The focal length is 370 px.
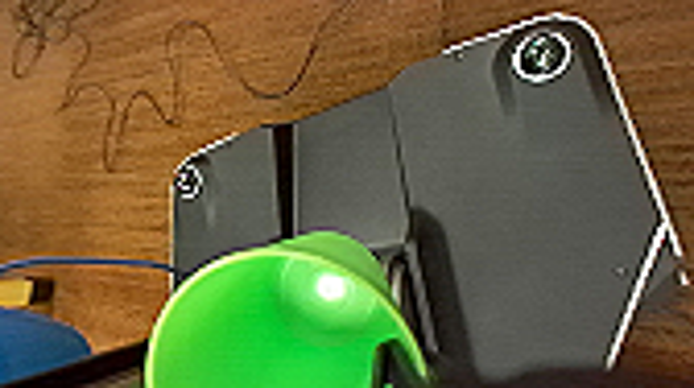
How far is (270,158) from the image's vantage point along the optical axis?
1.859 feet

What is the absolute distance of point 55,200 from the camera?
1.156m

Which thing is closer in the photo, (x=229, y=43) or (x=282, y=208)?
(x=282, y=208)

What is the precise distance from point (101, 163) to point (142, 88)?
0.237 metres

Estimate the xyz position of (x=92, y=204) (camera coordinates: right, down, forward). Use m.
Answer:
(-0.730, 0.030, 1.076)

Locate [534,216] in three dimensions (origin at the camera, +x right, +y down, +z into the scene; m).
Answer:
(0.193, 0.023, 0.380)

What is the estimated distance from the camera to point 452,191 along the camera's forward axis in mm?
420

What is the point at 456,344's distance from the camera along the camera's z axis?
384 mm

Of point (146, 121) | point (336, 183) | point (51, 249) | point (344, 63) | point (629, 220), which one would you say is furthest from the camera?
point (51, 249)

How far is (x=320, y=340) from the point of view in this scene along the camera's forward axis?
7.10 inches

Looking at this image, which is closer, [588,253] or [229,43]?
[588,253]

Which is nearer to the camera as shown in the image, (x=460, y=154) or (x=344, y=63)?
(x=460, y=154)

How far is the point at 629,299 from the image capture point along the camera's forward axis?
1.072 ft

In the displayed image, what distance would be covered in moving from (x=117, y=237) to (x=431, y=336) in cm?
97.0

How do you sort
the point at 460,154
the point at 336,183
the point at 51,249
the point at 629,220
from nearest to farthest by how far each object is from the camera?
1. the point at 629,220
2. the point at 460,154
3. the point at 336,183
4. the point at 51,249

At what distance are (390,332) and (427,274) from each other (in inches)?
10.35

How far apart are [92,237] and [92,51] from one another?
0.534m

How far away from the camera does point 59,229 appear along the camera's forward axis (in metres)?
1.107

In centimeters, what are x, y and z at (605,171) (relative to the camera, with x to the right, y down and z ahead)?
(24.8, -2.2, 35.7)

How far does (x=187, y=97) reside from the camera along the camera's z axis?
37.98 inches

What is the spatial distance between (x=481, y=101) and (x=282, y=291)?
34.0cm

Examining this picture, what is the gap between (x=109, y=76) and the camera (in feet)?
3.522

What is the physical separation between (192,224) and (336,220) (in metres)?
0.259
